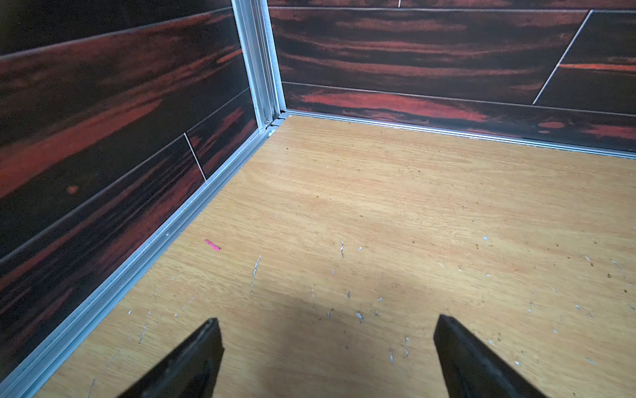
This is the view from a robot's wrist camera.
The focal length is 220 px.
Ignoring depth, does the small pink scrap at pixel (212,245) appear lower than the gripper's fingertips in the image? No.
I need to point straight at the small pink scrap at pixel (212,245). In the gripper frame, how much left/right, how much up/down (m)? The gripper should go 0.119 m left and 0.058 m down.
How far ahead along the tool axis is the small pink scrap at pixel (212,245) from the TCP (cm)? That'd be 13.0 cm.
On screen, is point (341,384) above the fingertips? No.
